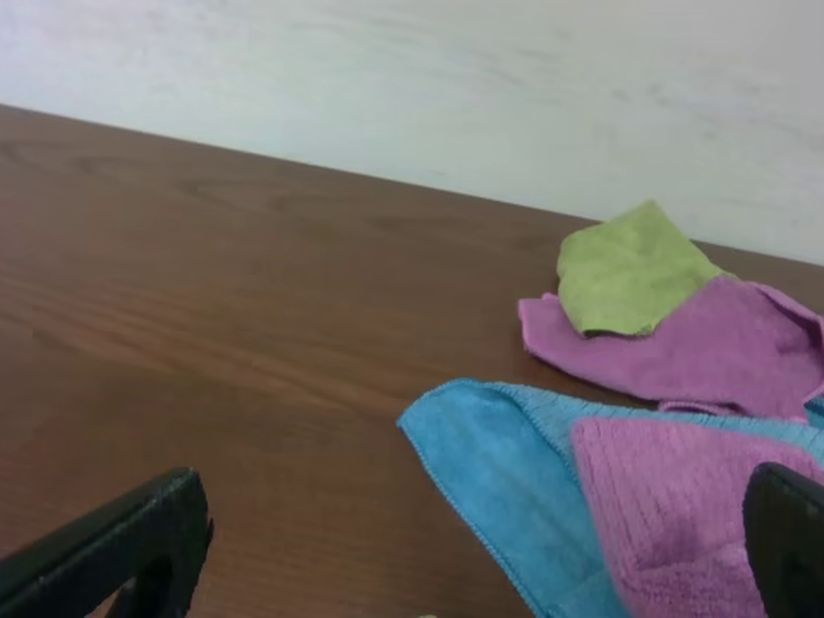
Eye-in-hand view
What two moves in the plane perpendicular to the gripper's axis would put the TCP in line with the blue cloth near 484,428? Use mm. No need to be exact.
right: 9; down: 128
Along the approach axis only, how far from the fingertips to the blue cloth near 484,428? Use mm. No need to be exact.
194
